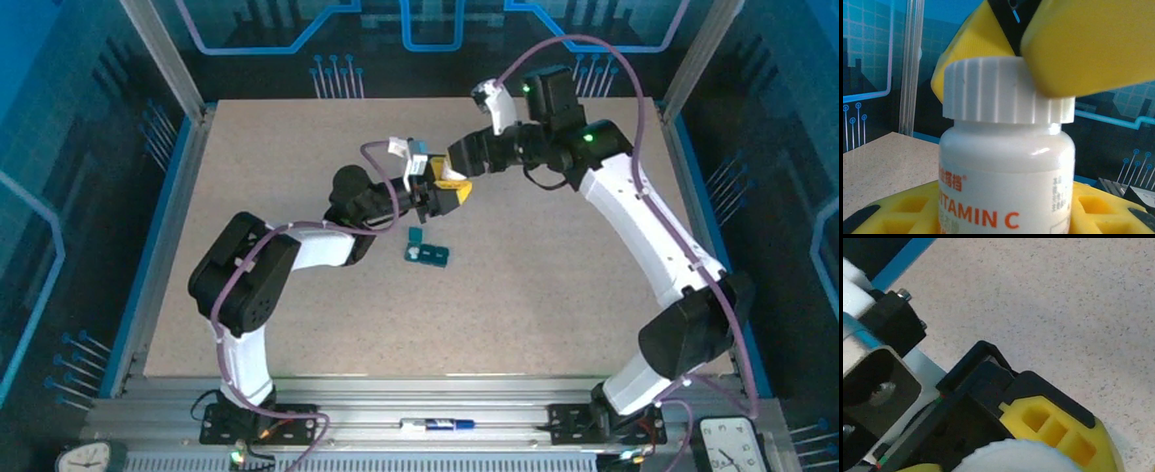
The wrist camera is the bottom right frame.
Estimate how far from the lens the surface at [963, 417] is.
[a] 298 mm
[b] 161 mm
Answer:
[b] 161 mm
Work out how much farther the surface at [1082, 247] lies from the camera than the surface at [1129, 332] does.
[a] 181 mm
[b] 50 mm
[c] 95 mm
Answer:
[c] 95 mm
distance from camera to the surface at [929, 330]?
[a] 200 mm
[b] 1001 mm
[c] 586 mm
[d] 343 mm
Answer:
[c] 586 mm
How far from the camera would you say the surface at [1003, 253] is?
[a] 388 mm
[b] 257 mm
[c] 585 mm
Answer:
[c] 585 mm
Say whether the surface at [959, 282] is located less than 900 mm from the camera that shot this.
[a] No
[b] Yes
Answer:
[b] Yes
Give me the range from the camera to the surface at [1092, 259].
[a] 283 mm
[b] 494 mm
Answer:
[b] 494 mm
